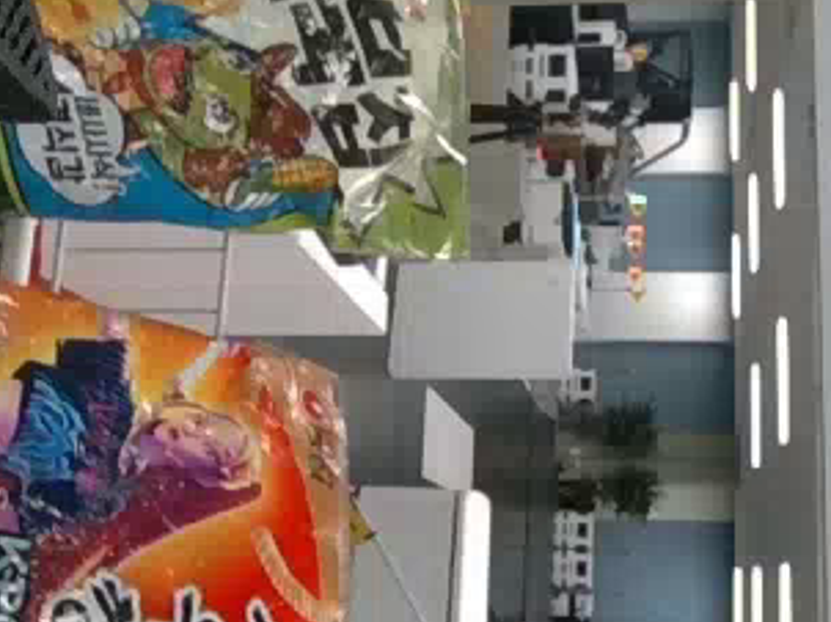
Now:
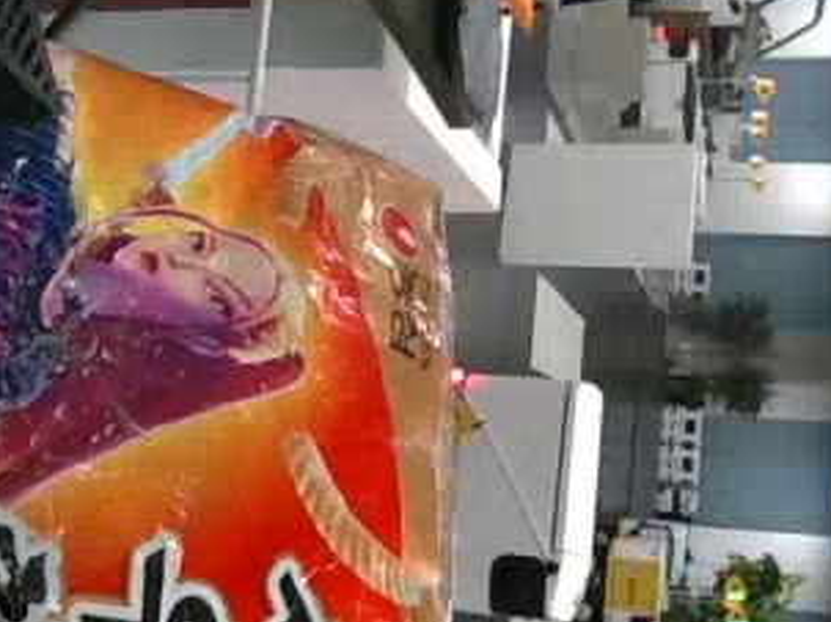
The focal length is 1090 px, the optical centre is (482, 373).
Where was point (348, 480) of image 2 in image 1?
[288, 554]
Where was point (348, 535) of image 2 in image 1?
[289, 586]
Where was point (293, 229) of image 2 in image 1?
[251, 409]
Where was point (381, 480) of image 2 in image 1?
[307, 554]
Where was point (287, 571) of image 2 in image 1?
[257, 606]
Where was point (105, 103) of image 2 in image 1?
[146, 343]
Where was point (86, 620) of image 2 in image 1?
out of view
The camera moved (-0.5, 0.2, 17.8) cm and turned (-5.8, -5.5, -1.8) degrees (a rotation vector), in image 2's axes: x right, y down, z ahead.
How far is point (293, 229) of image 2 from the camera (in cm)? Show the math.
Same point in image 1: (251, 409)
Lens distortion: small
With the camera's turn undone = (251, 409) rotated by (5.8, 5.5, 1.8) degrees = (359, 293)
Disparity in x = 359 - 293 = 66 px
Pixels from centre = 359 - 482 = -123 px
Depth = (focal length * move right - pixels from centre * move ahead) / disparity = (1090 * (-0.5) - (-123) * 17.8) / 66 = (-545 - (-2189.4)) / 66 = 1644.4 / 66 = 24.9 cm
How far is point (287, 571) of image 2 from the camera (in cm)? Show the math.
Same point in image 1: (257, 606)
Lens distortion: small
With the camera's turn undone = (257, 606) rotated by (5.8, 5.5, 1.8) degrees = (362, 485)
Disparity in y = 485 - 571 = -86 px
Pixels from centre = 485 - 373 = 112 px
Depth = (focal length * move down - pixels from centre * move ahead) / disparity = (1090 * 0.2 - 112 * 17.8) / (-86) = (218 - 1993.6) / (-86) = -1775.6 / (-86) = 20.6 cm
